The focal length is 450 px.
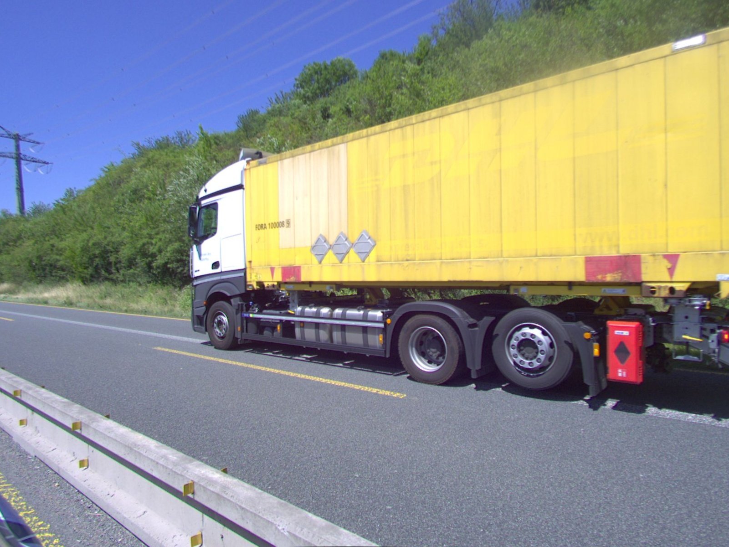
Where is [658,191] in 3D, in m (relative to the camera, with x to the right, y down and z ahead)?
(2.78, -0.75, 4.40)

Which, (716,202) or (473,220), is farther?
(473,220)

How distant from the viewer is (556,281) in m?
5.10

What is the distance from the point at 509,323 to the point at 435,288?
1.56 metres

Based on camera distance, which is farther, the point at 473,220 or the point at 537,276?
the point at 473,220

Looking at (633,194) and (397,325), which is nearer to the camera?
(633,194)

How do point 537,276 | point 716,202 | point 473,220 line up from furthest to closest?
point 473,220
point 537,276
point 716,202

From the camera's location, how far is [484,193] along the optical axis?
5472 millimetres

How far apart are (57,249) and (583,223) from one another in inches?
1574

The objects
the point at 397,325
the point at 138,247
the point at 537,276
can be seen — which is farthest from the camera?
the point at 138,247

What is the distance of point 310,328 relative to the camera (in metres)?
7.48

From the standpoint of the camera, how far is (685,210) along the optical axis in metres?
4.26

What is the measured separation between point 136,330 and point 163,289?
483 inches

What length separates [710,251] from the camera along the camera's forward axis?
418 centimetres

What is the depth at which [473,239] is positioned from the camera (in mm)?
5572

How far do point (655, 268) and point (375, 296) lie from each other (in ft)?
13.7

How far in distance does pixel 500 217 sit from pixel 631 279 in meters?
1.48

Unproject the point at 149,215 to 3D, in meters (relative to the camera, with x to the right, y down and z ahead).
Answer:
(-12.23, -3.20, 25.40)

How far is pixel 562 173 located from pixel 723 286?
5.79 feet

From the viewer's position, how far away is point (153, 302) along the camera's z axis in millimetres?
23243

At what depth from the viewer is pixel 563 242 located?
196 inches

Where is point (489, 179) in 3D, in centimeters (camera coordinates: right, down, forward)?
(148, -108, 544)

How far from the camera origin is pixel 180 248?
23073 millimetres
